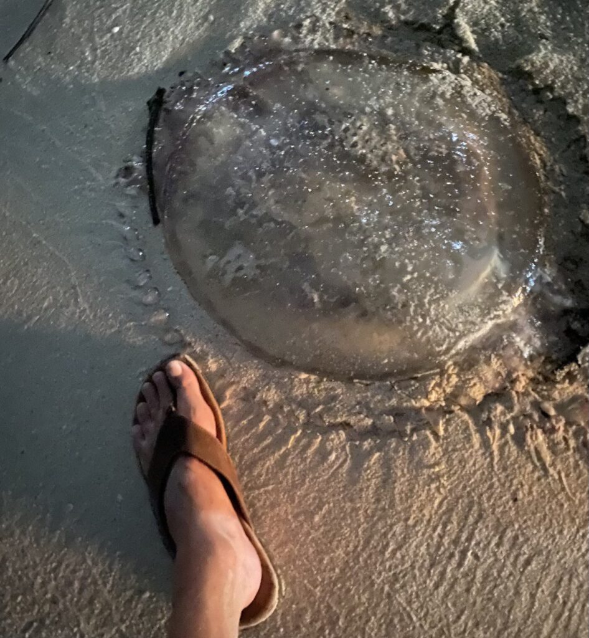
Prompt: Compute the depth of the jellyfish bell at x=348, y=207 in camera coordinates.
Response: Estimated at 83.8 centimeters.

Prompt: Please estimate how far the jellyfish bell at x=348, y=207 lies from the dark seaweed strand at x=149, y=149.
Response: It's about 23.5 centimeters.

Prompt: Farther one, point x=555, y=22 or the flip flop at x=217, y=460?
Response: The farther one is point x=555, y=22.

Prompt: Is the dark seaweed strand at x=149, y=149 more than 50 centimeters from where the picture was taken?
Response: Yep.

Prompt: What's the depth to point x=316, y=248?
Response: Depth: 83.1 centimeters.

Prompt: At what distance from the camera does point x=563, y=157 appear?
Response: About 85.1 centimeters from the camera.

